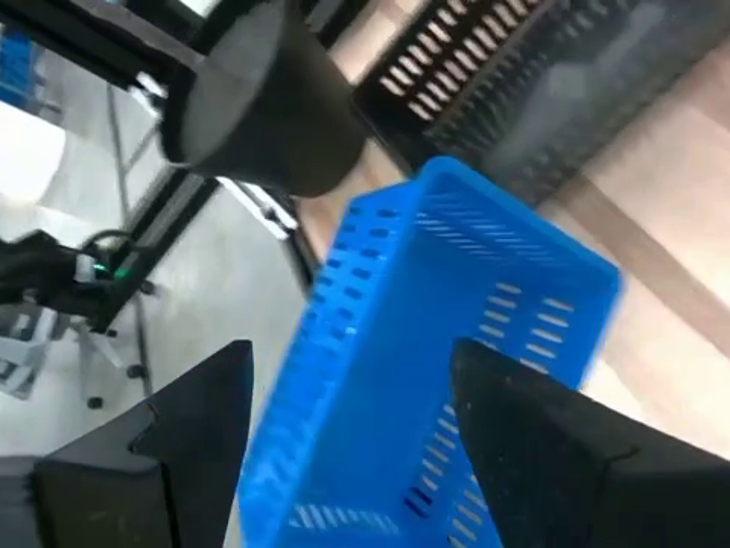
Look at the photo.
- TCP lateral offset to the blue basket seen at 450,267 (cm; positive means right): 5.3
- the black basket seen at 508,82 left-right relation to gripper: right
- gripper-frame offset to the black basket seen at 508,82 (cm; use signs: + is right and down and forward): [9.4, -6.0, 17.6]
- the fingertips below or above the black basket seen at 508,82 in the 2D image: below
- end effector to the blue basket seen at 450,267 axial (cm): 10.9
